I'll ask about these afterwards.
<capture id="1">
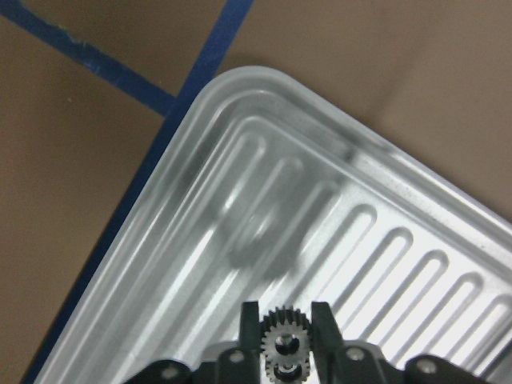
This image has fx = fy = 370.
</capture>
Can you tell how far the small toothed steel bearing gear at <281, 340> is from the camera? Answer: approx. 14.5 centimeters
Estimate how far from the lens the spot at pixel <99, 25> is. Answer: approx. 16.4 centimeters
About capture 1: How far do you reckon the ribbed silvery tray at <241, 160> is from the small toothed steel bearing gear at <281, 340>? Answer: approx. 7.9 centimeters
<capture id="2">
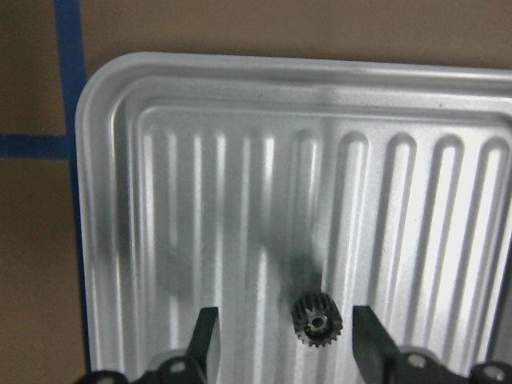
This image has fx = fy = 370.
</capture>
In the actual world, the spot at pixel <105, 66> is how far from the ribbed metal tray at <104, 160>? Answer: approx. 3.8 centimeters
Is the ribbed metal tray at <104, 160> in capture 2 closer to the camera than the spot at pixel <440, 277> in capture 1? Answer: yes
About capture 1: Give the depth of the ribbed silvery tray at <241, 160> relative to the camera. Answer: approx. 17.2 centimeters
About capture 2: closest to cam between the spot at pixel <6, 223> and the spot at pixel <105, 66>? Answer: the spot at pixel <105, 66>
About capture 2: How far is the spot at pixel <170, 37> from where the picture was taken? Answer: approx. 15.0 centimeters
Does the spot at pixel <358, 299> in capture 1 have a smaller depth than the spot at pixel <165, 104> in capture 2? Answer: no
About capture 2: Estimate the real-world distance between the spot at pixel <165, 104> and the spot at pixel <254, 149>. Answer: approx. 4.1 centimeters
